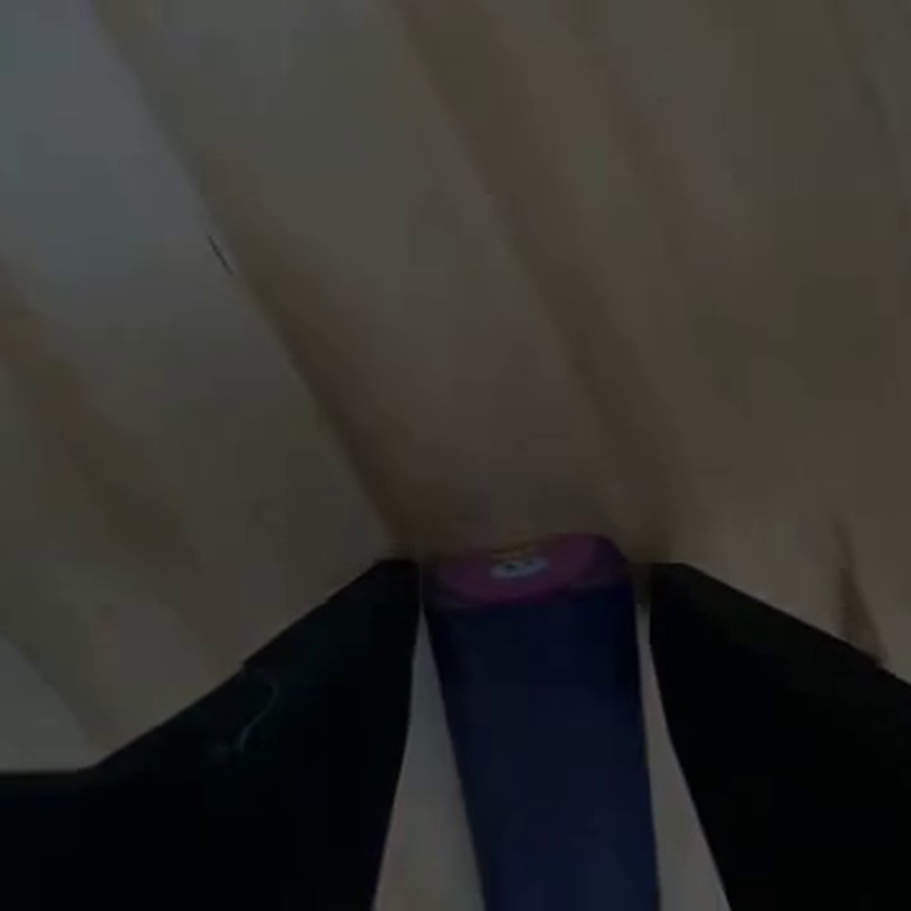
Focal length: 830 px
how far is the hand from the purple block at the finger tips 0.012 meters
